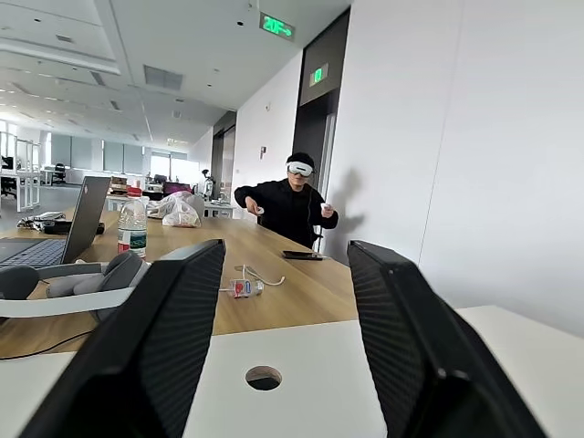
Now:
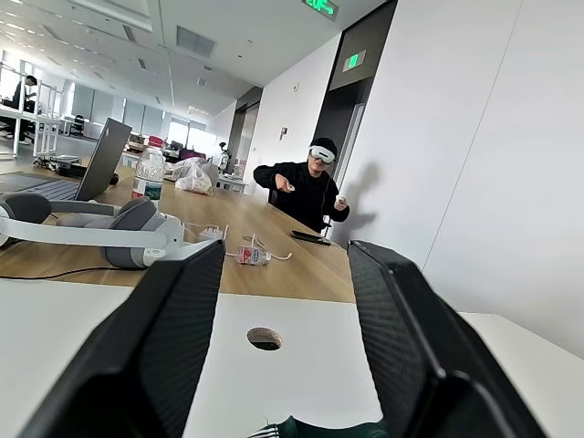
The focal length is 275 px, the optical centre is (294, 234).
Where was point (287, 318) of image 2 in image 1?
[285, 349]
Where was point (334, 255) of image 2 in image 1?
[328, 270]
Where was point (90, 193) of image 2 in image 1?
[77, 249]
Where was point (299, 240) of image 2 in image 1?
[291, 260]
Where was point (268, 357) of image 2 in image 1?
[268, 396]
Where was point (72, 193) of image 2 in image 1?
[59, 253]
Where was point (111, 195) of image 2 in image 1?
[99, 246]
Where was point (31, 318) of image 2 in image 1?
[31, 399]
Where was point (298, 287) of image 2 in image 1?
[294, 313]
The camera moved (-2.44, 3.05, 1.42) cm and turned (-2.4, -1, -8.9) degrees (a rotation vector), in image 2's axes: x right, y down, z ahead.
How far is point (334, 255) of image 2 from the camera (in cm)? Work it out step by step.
Same point in image 1: (328, 270)
Lens distortion: small
Corrected for the turn = (328, 270) rotated by (2.4, 1, 8.9) degrees = (328, 264)
Disparity in y = 264 − 255 = 9 px, too small to triangulate
Depth ≈ 95.4 cm
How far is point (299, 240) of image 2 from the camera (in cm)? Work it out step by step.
Same point in image 1: (291, 260)
Lens distortion: small
Corrected for the turn = (291, 260) rotated by (2.4, 1, 8.9) degrees = (293, 248)
Disparity in y = 248 − 240 = 8 px, too small to triangulate
Depth ≈ 102.9 cm
